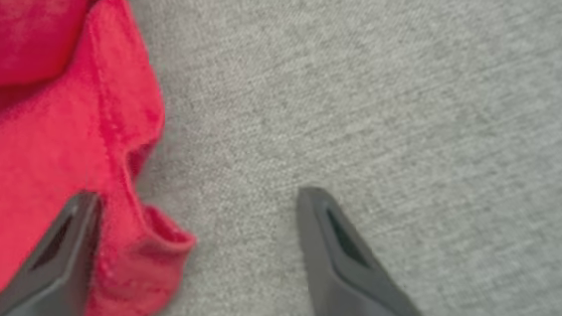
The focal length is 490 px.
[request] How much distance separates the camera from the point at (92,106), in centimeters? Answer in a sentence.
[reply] In camera coordinates, the point at (92,106) has a depth of 11.2 centimeters.
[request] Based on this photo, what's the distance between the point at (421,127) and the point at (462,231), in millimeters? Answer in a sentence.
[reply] The actual distance between the point at (421,127) and the point at (462,231) is close to 23 millimeters.
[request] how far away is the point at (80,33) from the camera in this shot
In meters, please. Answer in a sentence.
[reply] Measured from the camera, the point at (80,33) is 0.118 meters away.
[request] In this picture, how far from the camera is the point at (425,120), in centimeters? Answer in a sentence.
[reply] Looking through the camera, the point at (425,120) is about 10.7 centimeters away.
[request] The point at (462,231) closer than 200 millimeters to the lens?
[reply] yes
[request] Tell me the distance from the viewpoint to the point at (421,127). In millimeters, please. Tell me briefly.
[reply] The point at (421,127) sits 106 millimeters from the camera.
